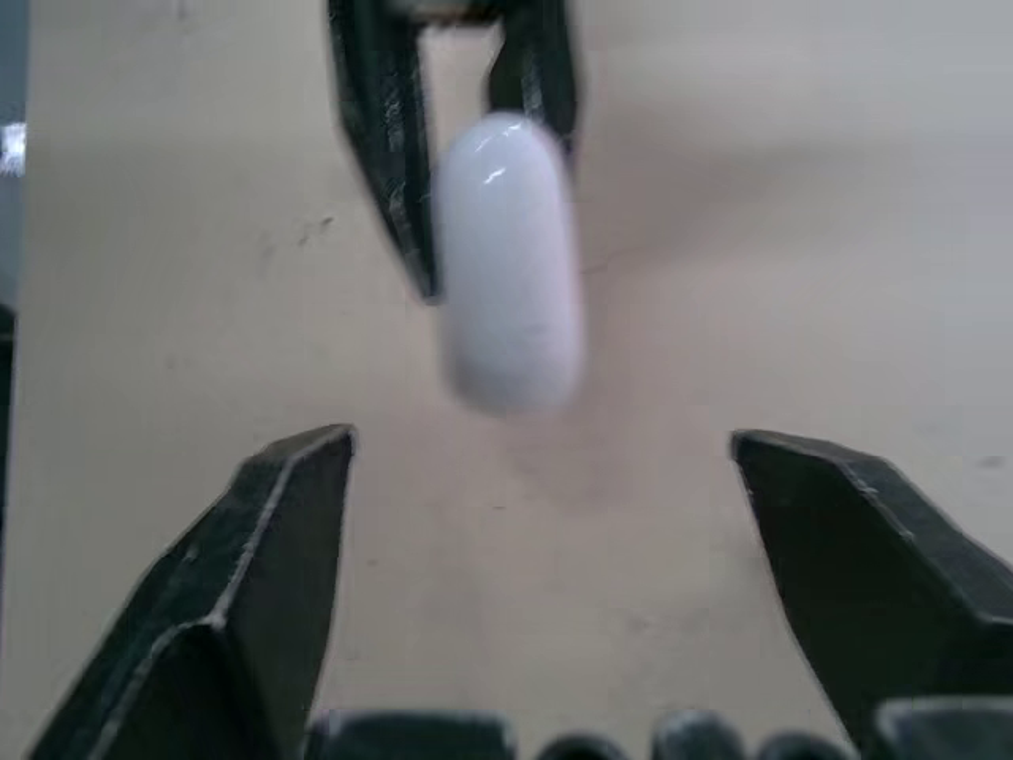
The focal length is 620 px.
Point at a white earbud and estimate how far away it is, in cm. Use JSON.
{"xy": [512, 315], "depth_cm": 9.9}
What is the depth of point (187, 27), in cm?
20.3
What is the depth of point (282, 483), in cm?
7.3
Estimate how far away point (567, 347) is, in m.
0.103
